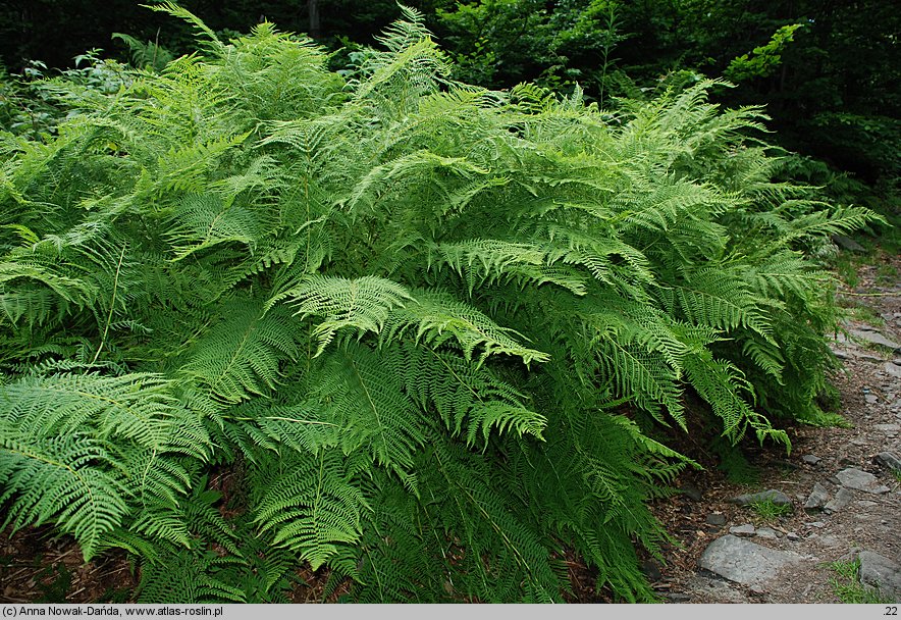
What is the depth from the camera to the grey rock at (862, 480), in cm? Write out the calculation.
Edges: (835, 475), (890, 490)
Physical size across the line of sight ≈ 24.5 cm
Apparent size = √((890 - 835)² + (490 - 475)²) = 57 px
Focal length ≈ 660 px
Distance = focal length · physical size / apparent size = 660 · 24.5 / 57 = 283.7 cm
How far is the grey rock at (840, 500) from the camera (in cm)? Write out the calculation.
Edges: (849, 490), (828, 513)
Physical size across the line of sight ≈ 12.9 cm
Apparent size = √((849 - 828)² + (513 - 490)²) = 31 px
Distance = focal length · physical size / apparent size = 660 · 12.9 / 31 = 274.6 cm
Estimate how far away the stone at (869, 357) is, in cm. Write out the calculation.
Edges: (856, 355), (885, 361)
Physical size across the line of sight ≈ 18.4 cm
Apparent size = √((885 - 856)² + (361 - 355)²) = 30 px
Distance = focal length · physical size / apparent size = 660 · 18.4 / 30 = 404.8 cm
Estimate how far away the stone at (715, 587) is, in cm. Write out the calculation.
Edges: (689, 591), (744, 592)
Physical size across the line of sight ≈ 18.4 cm
Apparent size = √((744 - 689)² + (592 - 591)²) = 55 px
Distance = focal length · physical size / apparent size = 660 · 18.4 / 55 = 220.8 cm
